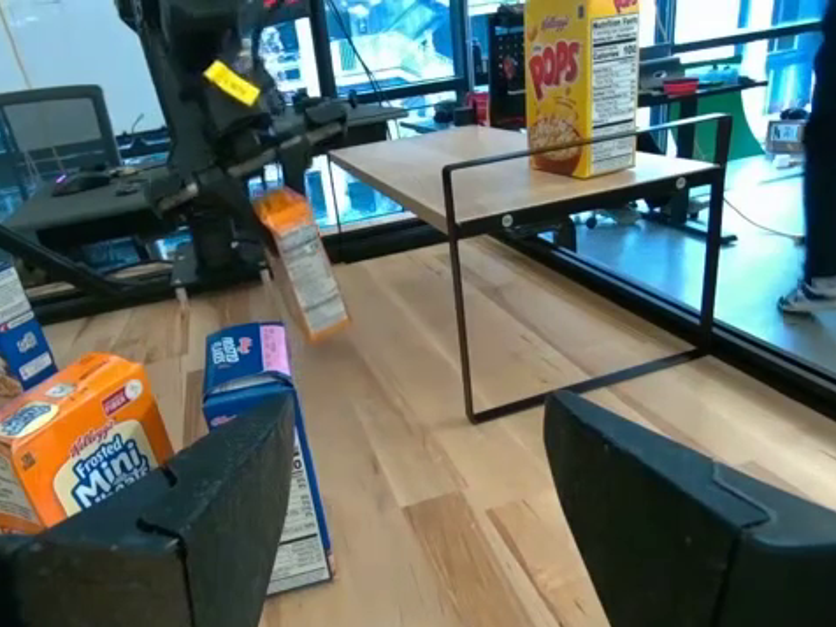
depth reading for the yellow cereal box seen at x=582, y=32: 365mm.
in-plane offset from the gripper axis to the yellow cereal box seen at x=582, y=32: Right: 122mm / up: 99mm.
